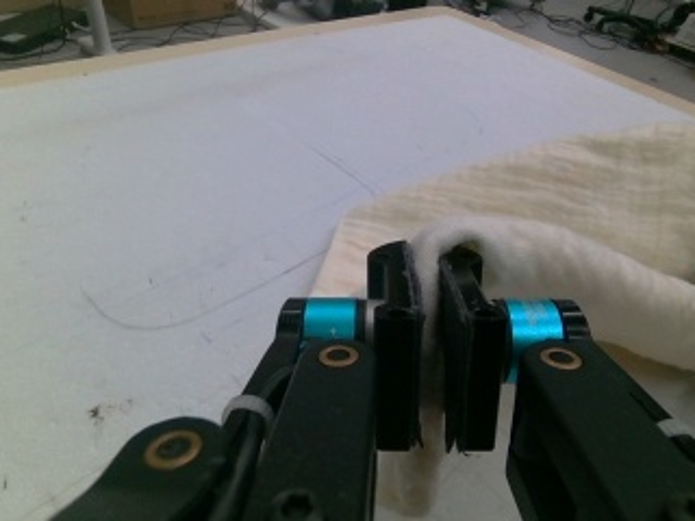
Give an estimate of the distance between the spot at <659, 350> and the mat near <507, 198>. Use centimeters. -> ~8.9 centimeters
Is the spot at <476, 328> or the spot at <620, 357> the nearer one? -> The spot at <476, 328>
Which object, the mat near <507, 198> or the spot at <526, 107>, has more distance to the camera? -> The spot at <526, 107>
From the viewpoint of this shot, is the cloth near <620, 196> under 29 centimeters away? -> Yes
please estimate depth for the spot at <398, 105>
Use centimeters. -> ~34.4 centimeters
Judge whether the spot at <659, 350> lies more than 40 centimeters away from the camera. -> No
